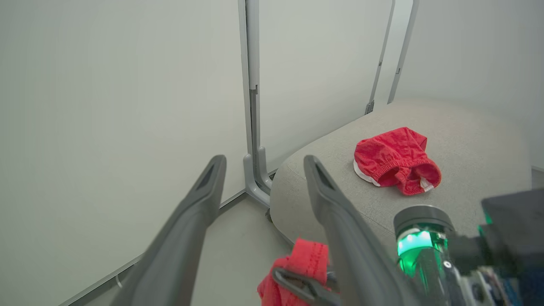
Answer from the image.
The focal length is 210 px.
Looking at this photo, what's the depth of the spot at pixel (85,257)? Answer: 0.515 m
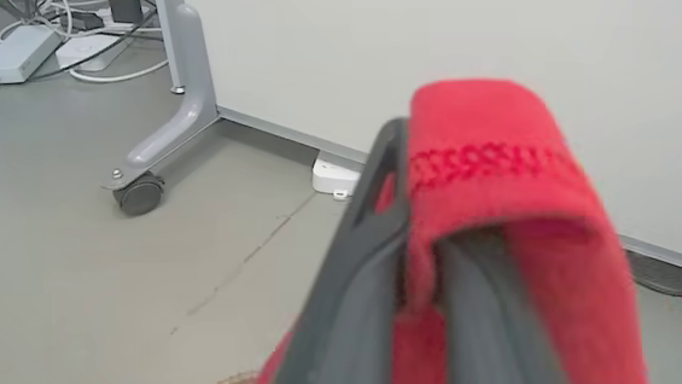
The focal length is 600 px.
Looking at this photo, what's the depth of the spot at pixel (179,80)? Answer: 1.056 m
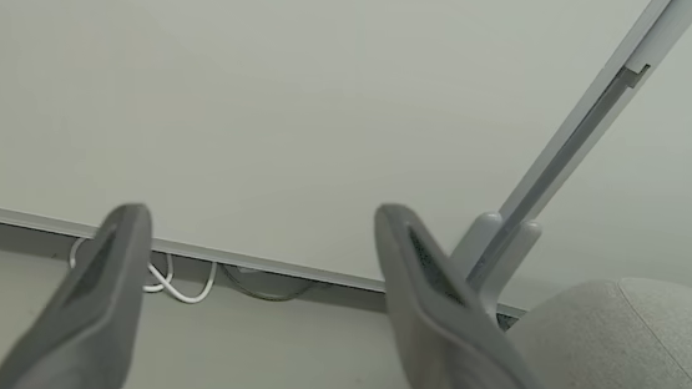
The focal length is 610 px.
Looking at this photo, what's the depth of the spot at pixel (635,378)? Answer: 0.564 m
